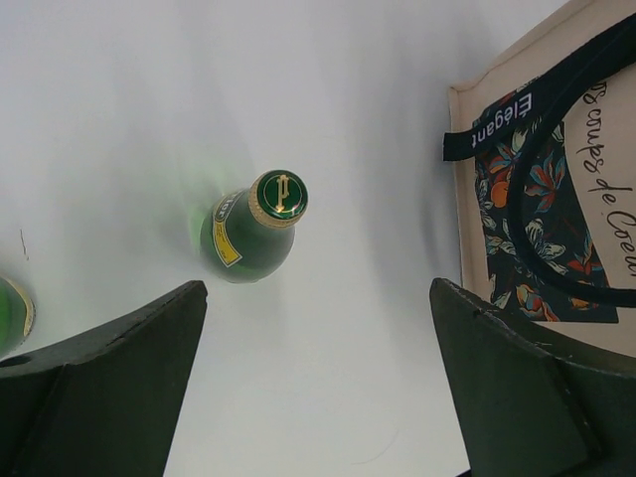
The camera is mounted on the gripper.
[INFO] which farther the point at (295, 28) vs the point at (85, 230): the point at (295, 28)
[INFO] closer: the point at (491, 270) or the point at (585, 187): the point at (585, 187)
[INFO] the point at (39, 381)/the point at (368, 304) closer to camera: the point at (39, 381)
[INFO] 3D dist the point at (39, 381) to the point at (368, 304): 350 millimetres
